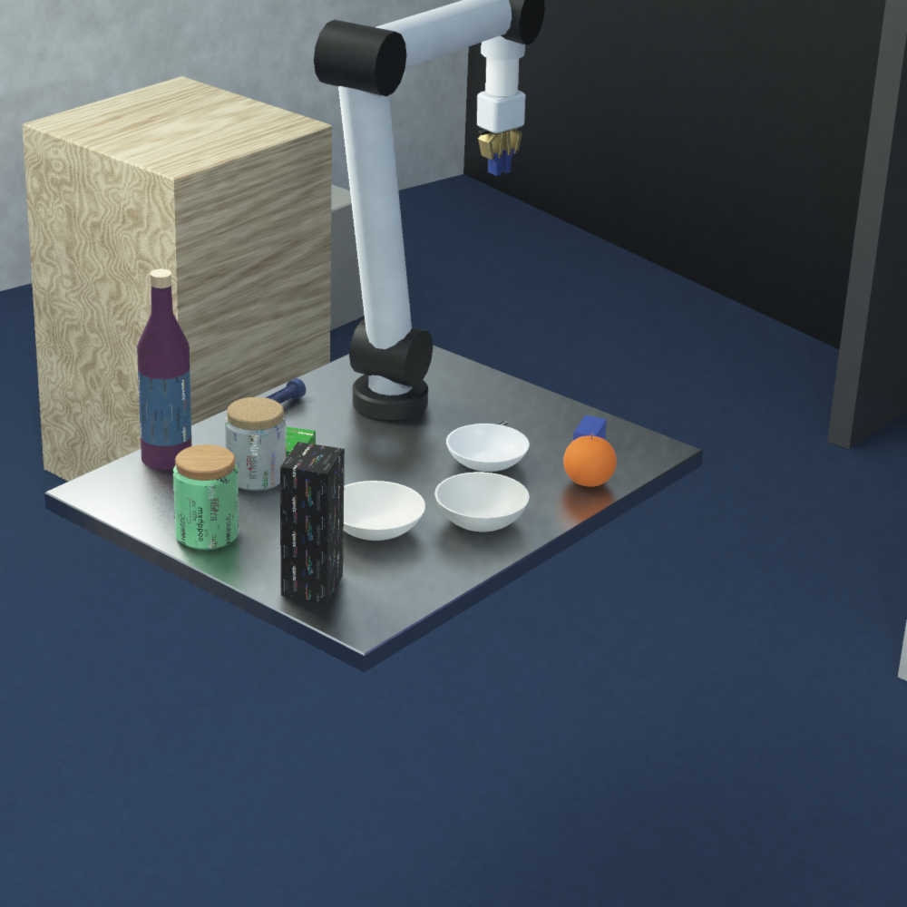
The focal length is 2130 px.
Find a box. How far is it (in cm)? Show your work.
Pixel: (311, 521)
Edges: (310, 599), (312, 443)
Apparent span = sqrt((312 - 310)**2 + (599 - 443)**2) = 156 px
Physical span ~ 21.2 cm
Distance from the camera = focal length * physical span / apparent span = 2130 * 21.2 / 156 = 289.5 cm
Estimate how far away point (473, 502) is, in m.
3.092
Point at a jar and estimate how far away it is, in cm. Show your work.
Pixel: (257, 441)
Edges: (255, 397), (255, 490)
Apparent span = 490 - 397 = 93 px
Physical span ~ 13.6 cm
Distance from the camera = focal length * physical span / apparent span = 2130 * 13.6 / 93 = 311.5 cm
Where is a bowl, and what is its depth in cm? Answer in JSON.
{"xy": [380, 510], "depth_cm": 306.5}
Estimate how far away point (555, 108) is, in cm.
626.4
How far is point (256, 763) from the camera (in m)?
3.930
